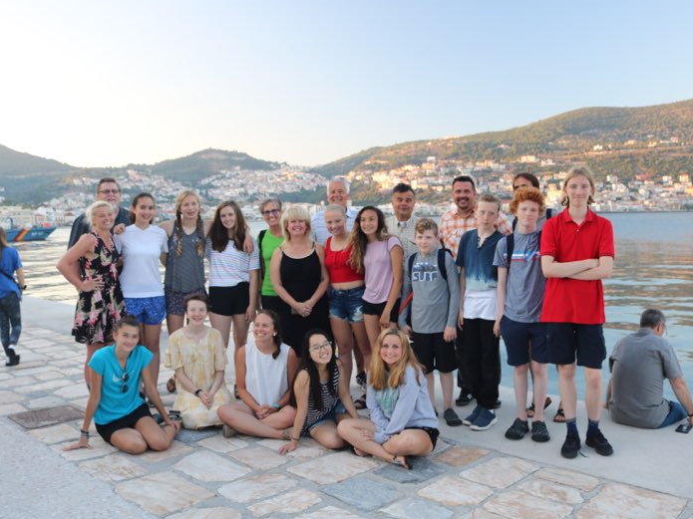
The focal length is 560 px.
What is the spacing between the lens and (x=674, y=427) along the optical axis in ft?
11.9

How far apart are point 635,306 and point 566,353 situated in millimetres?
13157

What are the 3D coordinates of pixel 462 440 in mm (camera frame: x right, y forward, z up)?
(739, 3572, -1160)

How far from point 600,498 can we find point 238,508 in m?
1.74

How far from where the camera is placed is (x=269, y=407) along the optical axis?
382 cm

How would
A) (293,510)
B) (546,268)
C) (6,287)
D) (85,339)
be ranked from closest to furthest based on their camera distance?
(293,510) < (546,268) < (85,339) < (6,287)

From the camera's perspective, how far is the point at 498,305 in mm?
3751

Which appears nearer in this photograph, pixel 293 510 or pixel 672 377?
pixel 293 510

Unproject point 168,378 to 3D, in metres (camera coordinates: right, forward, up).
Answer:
(-1.68, 5.38, -1.12)

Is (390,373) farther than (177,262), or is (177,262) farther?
(177,262)

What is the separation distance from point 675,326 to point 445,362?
34.2 feet

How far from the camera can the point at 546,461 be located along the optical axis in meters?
3.19

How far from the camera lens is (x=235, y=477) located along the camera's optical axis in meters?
3.07

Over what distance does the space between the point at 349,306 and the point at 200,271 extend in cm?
130

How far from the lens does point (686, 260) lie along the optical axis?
88.0 feet

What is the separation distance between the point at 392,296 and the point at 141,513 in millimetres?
2104

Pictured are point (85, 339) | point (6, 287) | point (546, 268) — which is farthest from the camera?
point (6, 287)

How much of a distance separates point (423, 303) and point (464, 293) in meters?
0.31

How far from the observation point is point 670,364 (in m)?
3.62

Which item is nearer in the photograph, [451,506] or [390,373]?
[451,506]

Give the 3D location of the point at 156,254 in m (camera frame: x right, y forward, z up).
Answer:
(-1.47, 4.41, 0.04)

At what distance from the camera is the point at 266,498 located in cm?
279

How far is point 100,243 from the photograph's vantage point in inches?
164
